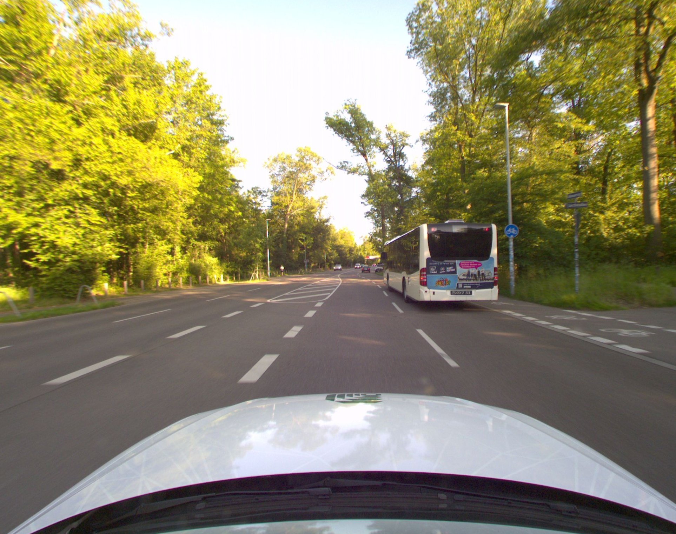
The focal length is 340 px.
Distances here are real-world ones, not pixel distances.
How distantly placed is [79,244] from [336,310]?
43.1 feet

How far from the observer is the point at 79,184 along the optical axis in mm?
16770

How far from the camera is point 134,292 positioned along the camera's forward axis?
2428 cm

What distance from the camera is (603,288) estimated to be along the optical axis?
12248 mm

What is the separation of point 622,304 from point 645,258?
10740mm

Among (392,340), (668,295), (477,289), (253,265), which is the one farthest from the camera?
(253,265)

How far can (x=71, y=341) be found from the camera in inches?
306

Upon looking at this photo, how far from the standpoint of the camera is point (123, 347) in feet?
22.9

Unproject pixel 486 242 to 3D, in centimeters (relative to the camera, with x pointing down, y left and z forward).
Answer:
(-73, -445, 999)

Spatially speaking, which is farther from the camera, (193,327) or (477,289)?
(477,289)

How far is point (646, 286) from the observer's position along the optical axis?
11448 mm

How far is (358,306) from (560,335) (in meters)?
7.33

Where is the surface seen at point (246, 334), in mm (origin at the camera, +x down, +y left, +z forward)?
(1583, 2157, 8200)

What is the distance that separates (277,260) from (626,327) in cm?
6386

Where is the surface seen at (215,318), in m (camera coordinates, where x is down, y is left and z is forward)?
(1.59, 3.85, 10.85)

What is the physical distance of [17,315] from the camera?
41.0 feet

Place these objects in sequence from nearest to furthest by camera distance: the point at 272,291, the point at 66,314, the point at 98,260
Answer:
the point at 66,314, the point at 98,260, the point at 272,291

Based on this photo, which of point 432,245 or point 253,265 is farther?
point 253,265

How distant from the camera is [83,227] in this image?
1829 cm

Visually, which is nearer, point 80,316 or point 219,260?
point 80,316

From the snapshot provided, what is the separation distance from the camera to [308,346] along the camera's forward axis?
692 cm

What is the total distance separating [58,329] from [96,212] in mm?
9477

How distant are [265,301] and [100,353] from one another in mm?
9608
